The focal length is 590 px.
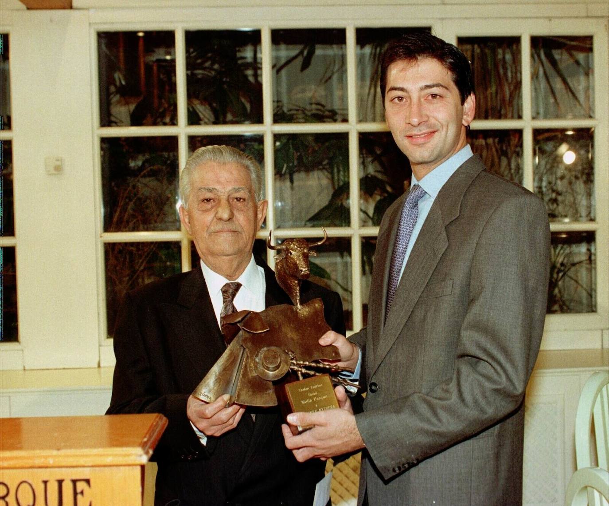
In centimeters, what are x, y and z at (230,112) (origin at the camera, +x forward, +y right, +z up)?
(259, -32, 61)

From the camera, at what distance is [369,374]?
4.77 feet

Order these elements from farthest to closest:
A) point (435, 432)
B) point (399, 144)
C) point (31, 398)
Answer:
1. point (31, 398)
2. point (399, 144)
3. point (435, 432)

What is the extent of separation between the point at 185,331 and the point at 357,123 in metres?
1.45

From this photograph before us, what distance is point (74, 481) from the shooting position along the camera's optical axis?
2.42 feet

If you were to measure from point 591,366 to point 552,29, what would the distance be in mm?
1457

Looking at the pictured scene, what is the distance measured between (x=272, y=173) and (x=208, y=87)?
473 millimetres

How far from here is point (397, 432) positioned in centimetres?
122

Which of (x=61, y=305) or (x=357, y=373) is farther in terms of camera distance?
(x=61, y=305)

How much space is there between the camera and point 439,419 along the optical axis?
120 centimetres

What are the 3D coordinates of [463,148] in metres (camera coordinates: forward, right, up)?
(1.46, 0.39, 0.26)

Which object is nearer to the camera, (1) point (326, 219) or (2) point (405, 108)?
(2) point (405, 108)

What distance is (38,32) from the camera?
8.07 ft

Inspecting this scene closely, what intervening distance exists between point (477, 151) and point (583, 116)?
1.65ft

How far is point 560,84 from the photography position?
8.73 ft

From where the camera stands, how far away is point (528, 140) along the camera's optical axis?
2.62m

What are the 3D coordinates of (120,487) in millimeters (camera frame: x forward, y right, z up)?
(739, -230, -293)

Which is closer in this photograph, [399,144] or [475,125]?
[399,144]

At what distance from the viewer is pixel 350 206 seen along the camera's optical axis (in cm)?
262

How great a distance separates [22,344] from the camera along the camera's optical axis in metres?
2.49

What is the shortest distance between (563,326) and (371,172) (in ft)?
3.63

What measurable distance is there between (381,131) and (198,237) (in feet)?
4.38

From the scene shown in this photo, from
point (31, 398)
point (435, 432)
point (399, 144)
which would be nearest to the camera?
point (435, 432)
